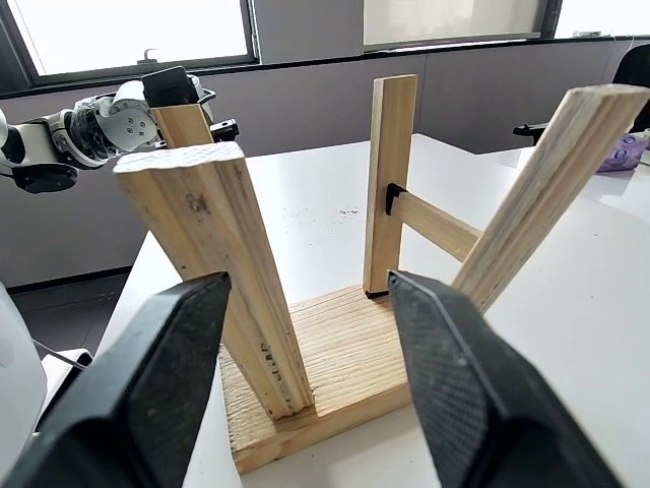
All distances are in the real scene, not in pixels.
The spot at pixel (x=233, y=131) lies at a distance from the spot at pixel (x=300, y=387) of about 24.5 centimeters.
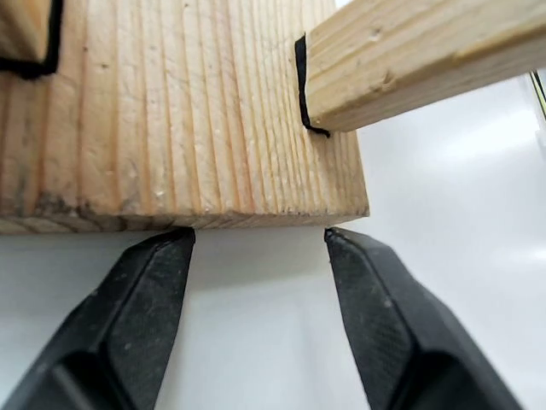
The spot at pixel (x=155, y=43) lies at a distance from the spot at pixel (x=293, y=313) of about 10.6 centimeters.
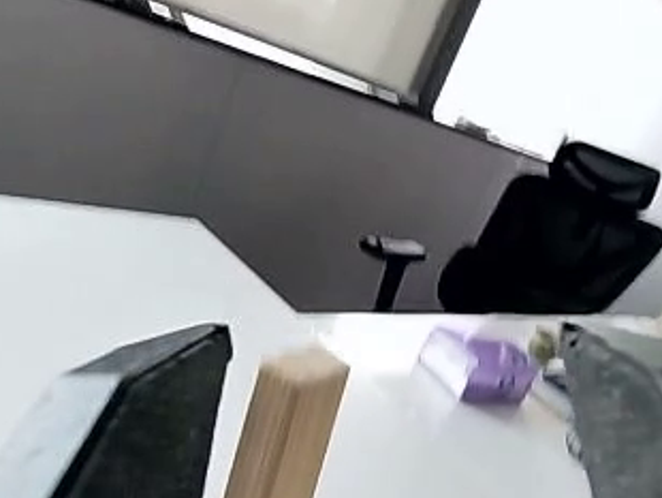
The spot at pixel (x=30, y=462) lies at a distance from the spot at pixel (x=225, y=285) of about 68.2 centimeters.
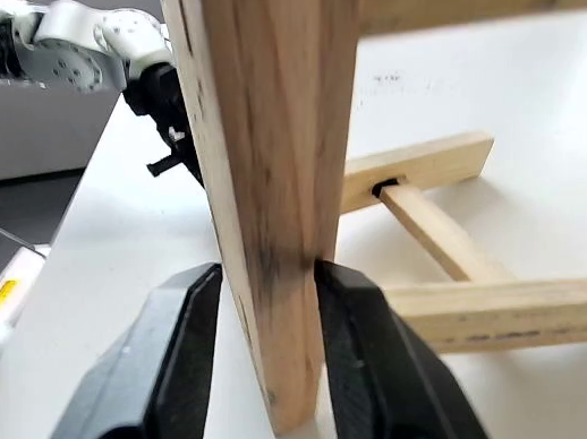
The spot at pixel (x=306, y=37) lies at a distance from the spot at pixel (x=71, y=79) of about 33.0 centimeters.
